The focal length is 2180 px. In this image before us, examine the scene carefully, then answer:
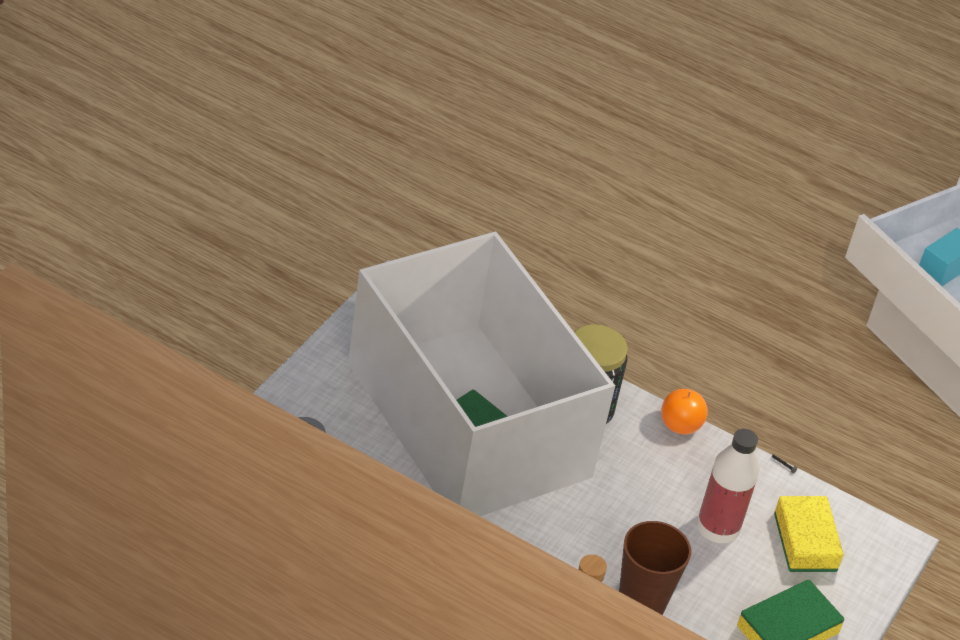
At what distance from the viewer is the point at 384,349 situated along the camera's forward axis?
276.0 centimetres

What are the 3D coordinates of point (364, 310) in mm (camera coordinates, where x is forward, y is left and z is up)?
(2784, 147, 12)

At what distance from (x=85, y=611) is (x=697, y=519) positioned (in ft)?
2.598

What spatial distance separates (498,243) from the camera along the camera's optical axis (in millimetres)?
2839

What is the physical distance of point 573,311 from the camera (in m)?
3.956

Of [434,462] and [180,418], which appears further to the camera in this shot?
[434,462]

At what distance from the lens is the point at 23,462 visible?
7.566 ft

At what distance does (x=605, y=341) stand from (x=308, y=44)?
5.904 feet

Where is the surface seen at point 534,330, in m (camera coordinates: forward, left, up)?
(2.813, -0.070, -0.014)

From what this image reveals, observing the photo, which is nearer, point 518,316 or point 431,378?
point 431,378

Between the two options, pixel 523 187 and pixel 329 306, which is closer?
pixel 329 306

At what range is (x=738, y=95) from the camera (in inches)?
176.38

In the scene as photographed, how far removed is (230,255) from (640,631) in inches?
84.22

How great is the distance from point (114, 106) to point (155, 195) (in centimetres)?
26.7

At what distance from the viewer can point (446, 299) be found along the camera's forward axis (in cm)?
288.4

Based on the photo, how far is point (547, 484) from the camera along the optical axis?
2748 mm

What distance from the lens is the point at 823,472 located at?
374.8 cm
